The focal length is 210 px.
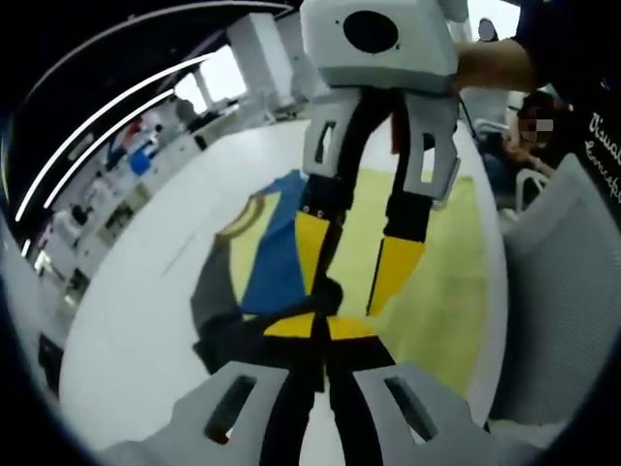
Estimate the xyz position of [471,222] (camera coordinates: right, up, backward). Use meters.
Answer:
(0.225, 0.008, -0.242)

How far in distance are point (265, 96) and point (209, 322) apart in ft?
9.274

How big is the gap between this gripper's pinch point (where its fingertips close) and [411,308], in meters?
0.132

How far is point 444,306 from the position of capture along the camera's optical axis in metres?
0.184

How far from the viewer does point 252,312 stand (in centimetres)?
23.7

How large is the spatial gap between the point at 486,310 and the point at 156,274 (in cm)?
58.6

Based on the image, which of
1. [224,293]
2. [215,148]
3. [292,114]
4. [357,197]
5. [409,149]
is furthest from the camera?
[292,114]

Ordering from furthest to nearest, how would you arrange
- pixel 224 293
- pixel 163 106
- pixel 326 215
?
pixel 163 106 → pixel 224 293 → pixel 326 215

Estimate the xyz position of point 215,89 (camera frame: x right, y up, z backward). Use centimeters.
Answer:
(-267.1, 361.9, -399.6)

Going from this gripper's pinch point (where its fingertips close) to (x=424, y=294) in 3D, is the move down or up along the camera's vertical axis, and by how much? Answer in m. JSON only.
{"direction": "down", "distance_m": 0.024}

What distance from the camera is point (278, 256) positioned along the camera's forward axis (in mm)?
294

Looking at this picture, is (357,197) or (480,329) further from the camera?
(357,197)

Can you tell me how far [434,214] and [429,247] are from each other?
0.064m

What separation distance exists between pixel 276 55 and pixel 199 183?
13.244ft

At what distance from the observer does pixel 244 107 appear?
6.877 ft

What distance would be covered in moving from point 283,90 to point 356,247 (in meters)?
4.217

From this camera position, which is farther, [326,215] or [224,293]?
[224,293]

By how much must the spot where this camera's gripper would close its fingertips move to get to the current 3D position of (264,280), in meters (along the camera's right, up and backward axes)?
(-0.071, -0.020, -0.146)

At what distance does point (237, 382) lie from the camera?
0.051 m

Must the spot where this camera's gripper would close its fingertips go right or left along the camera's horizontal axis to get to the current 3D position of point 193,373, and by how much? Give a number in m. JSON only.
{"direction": "left", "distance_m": 0.167}

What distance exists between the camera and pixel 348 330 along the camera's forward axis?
0.296 feet

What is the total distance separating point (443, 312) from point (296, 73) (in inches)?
179.58

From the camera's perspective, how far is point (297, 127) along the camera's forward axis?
717mm

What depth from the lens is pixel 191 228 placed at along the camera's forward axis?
1.407 ft

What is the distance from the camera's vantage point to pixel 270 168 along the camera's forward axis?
518 mm

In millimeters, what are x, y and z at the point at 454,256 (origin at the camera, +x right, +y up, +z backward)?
(174, -36, -219)
